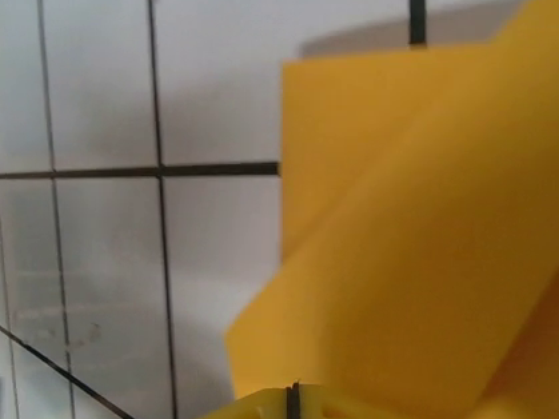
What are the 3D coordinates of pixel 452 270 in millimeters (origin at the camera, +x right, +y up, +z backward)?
(31, -11, -93)

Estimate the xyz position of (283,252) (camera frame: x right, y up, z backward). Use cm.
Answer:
(0.1, -1.1, -13.3)

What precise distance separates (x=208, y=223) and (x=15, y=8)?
19.0cm

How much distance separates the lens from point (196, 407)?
17.3cm

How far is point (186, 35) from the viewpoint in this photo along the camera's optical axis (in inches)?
6.27

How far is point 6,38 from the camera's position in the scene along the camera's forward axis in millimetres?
285

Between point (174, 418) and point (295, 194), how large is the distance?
0.105 m

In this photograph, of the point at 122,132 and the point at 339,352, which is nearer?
the point at 339,352

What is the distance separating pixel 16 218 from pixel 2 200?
0.093 ft

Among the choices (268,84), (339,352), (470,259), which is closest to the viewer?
(470,259)

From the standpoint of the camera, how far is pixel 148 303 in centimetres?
19.1

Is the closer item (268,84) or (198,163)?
(268,84)

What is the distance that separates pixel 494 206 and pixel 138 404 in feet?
0.556

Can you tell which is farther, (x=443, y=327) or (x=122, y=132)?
(x=122, y=132)

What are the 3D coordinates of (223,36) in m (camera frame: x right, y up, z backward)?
(-0.015, 0.048, -0.146)

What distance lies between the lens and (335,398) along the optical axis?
0.083m

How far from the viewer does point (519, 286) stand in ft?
0.282

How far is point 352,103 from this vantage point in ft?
0.366

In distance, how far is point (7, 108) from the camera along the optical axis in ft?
0.960

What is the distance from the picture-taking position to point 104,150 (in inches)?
8.15

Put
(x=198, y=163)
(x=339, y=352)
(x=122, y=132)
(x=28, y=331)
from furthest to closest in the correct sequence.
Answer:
1. (x=28, y=331)
2. (x=122, y=132)
3. (x=198, y=163)
4. (x=339, y=352)

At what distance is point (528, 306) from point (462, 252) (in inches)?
0.54

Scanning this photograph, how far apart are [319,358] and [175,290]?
75 mm
